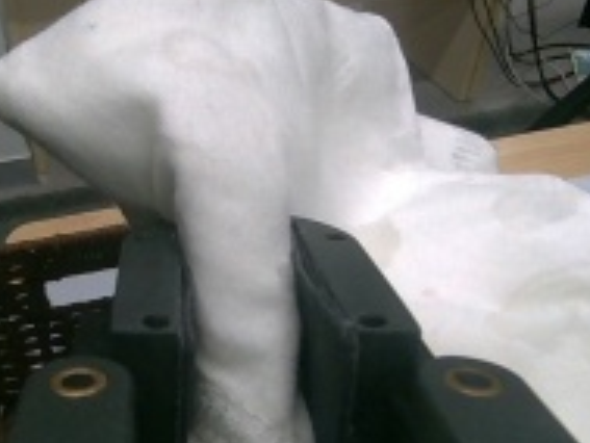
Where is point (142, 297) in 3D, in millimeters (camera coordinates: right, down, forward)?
(-19, 9, 81)

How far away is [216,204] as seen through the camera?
91 mm

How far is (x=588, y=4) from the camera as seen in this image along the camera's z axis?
1.963 meters

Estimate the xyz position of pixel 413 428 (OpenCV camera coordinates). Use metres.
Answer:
(0.012, 0.022, 0.073)

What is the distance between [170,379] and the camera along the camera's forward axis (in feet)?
0.248

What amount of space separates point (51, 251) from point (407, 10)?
6.333 ft

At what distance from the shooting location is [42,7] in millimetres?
1339

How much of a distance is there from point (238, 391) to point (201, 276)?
1.6 centimetres

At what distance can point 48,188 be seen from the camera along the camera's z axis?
151.2cm

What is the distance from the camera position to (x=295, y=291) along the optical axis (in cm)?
9.4

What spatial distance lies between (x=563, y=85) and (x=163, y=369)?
2.199m

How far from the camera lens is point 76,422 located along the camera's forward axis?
61mm

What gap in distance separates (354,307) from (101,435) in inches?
1.30

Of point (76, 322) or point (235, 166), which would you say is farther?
point (76, 322)

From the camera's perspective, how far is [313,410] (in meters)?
0.088

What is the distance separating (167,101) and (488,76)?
1.990 metres

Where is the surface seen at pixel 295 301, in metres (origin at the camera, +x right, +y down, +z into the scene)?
(0.000, 0.011, 0.094)

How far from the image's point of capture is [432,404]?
0.069 meters
